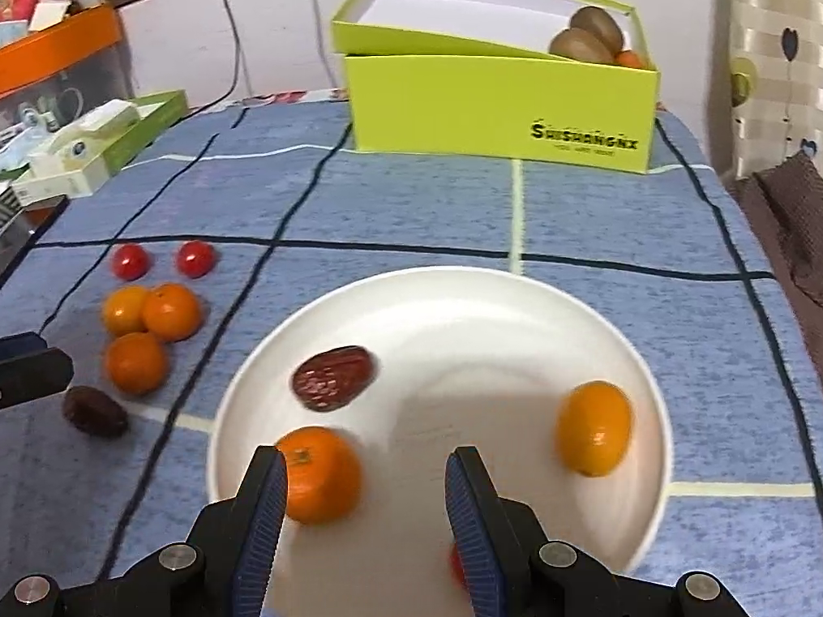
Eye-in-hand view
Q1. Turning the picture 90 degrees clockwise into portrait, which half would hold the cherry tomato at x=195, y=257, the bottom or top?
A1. Top

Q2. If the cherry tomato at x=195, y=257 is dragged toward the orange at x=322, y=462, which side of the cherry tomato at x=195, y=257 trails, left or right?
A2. Left

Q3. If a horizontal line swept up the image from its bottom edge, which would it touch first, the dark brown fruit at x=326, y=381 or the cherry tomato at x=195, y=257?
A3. The dark brown fruit

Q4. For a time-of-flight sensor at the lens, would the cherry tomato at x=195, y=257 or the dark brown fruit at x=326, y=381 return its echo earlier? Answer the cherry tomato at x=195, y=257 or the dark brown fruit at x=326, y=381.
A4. The dark brown fruit

